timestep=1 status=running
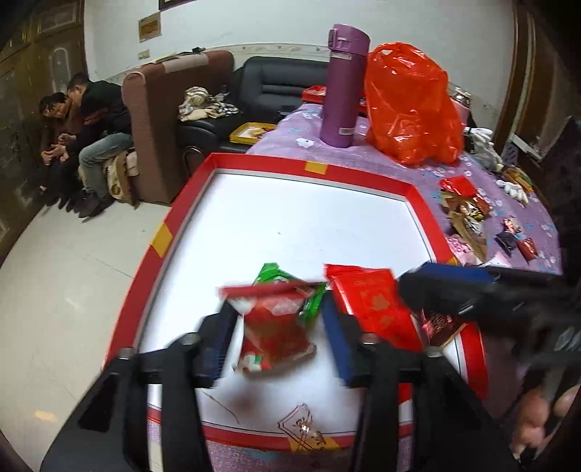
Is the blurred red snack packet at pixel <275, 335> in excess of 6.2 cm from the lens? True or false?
true
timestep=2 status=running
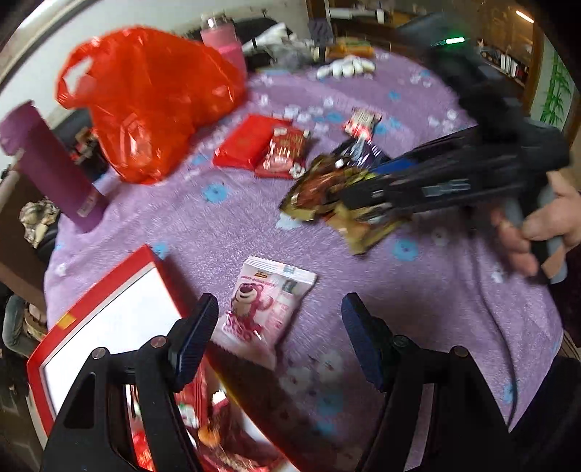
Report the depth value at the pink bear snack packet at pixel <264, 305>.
roughly 13.8 cm
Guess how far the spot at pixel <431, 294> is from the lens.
roughly 13.9 cm
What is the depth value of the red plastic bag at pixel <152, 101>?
roughly 20.8 cm
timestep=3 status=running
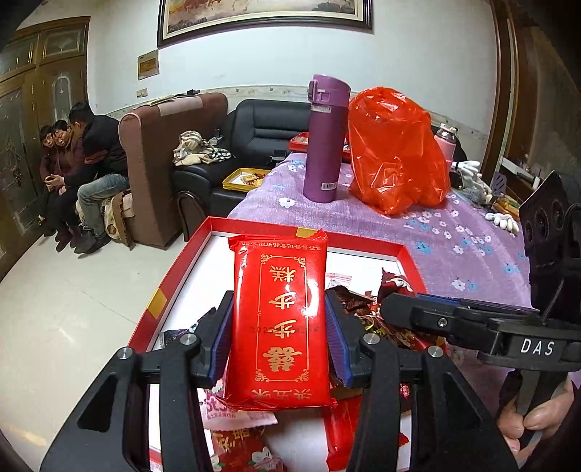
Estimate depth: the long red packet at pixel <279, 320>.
roughly 10.1 cm
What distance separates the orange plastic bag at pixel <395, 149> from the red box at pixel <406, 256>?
roughly 21.9 cm
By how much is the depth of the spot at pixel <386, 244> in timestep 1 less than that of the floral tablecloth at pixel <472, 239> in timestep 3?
11.3 cm
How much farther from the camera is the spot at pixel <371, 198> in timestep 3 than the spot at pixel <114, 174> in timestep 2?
8.9 cm
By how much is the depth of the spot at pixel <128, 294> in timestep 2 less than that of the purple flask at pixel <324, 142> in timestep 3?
16.7 cm
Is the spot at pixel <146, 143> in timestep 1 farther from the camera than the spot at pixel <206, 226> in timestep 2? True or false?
true
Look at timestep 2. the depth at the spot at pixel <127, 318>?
roughly 15.7 cm
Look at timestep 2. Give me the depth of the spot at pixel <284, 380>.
roughly 12.7 cm
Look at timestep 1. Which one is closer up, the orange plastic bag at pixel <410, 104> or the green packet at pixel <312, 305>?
the green packet
